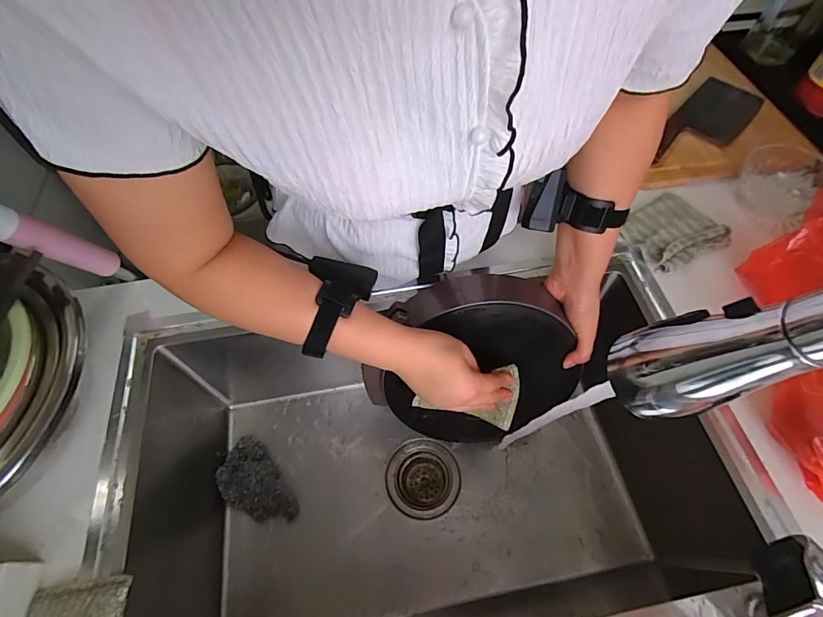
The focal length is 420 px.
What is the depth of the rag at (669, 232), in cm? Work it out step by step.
Opposite edges: (621, 237), (731, 232)
True size ~ 15.3 cm
Size in the image = sqrt((731 - 621)**2 + (237 - 232)**2) = 110 px
Depth = focal length * true size / size in the image = 420 * 15.3 / 110 = 58.4 cm
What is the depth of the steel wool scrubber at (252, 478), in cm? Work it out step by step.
Opposite edges: (240, 438), (291, 522)
True size ~ 14.3 cm
Size in the image = sqrt((291 - 240)**2 + (522 - 438)**2) = 98 px
Depth = focal length * true size / size in the image = 420 * 14.3 / 98 = 61.3 cm
